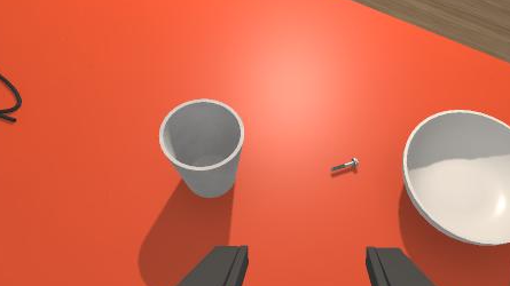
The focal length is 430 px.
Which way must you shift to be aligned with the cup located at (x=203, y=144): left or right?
left

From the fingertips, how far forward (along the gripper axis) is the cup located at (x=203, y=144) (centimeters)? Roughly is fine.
30

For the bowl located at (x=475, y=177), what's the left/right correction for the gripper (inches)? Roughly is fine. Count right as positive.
7

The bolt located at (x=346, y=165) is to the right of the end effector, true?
yes

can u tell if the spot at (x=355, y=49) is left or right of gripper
right

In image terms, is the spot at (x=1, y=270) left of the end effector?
yes

